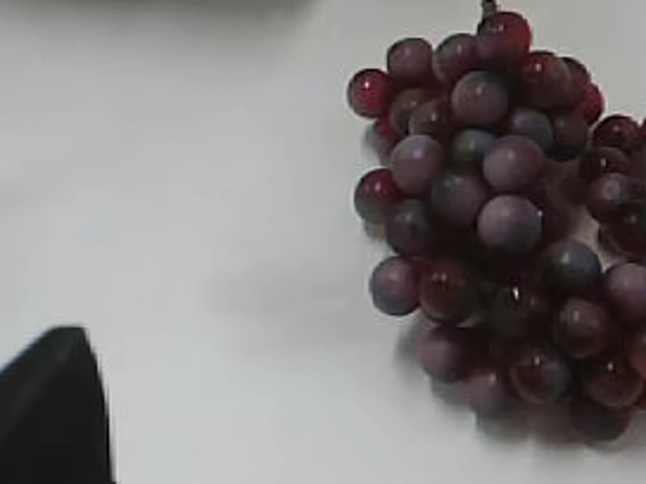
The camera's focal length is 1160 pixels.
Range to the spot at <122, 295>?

41.4 centimeters

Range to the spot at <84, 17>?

49.3 centimeters

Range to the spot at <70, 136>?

45.7 centimeters

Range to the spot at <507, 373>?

35.0 centimeters

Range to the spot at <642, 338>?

33.0 centimeters

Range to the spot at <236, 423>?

38.0 centimeters

